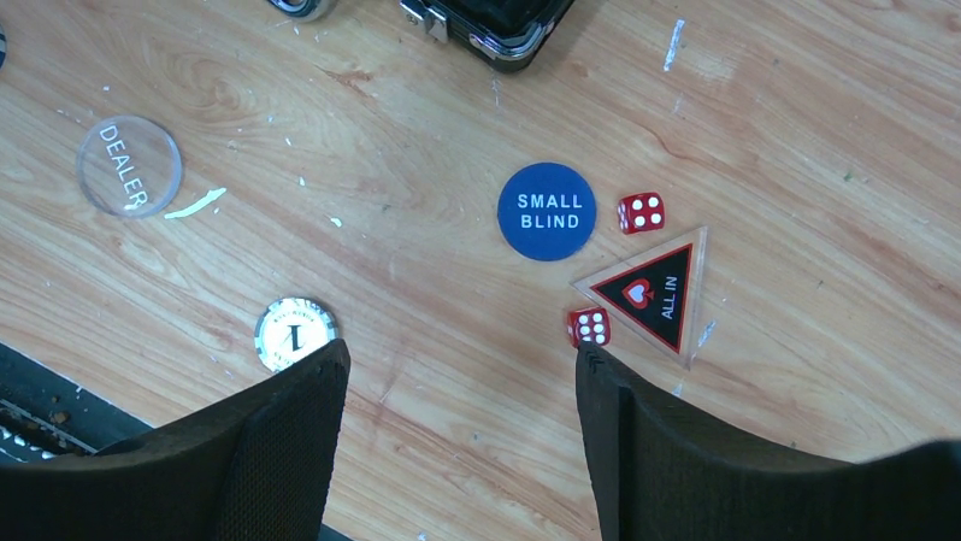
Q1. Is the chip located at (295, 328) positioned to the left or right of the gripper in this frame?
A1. Left

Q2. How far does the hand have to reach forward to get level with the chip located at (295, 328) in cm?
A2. 7 cm

